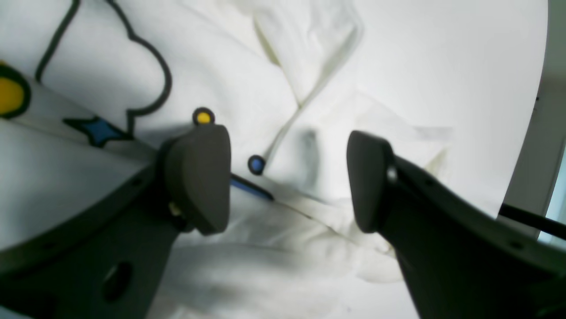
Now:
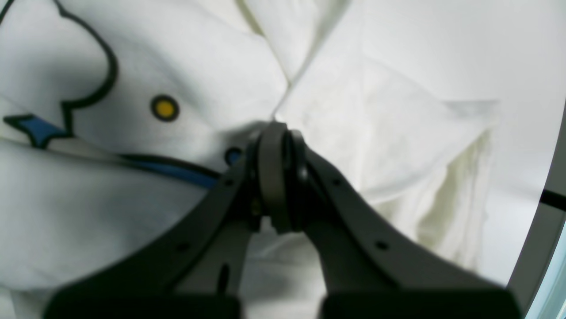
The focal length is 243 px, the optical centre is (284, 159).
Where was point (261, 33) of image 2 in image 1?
[279, 65]
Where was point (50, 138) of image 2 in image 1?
[108, 139]
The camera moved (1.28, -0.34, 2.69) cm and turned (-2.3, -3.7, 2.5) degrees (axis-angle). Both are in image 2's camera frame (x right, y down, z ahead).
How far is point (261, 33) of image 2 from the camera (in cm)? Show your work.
Match in image 1: (279, 65)
Lens distortion: small
With the camera's turn undone = (279, 65) rotated by (2.3, 3.7, -2.5) degrees = (290, 54)
Parallax in x = 290 − 261 = 29 px
Pixels from centre = 290 − 284 = 6 px
Depth = (focal length × move right − pixels from centre × move ahead) / parallax = (243 × 1.28 − 6 × 2.69) / 29 = (311.04 − 16.14) / 29 = 294.9 / 29 = 10.2 cm
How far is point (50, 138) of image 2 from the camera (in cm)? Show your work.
Match in image 1: (108, 139)
Lens distortion: small
With the camera's turn undone = (108, 139) rotated by (2.3, 3.7, -2.5) degrees = (129, 137)
Parallax in x = 129 − 50 = 79 px
Pixels from centre = 129 − 284 = -155 px
Depth = (focal length × move right − pixels from centre × move ahead) / parallax = (243 × 1.28 − (-155) × 2.69) / 79 = (311.04 − (-416.95)) / 79 = 727.99 / 79 = 9.2 cm
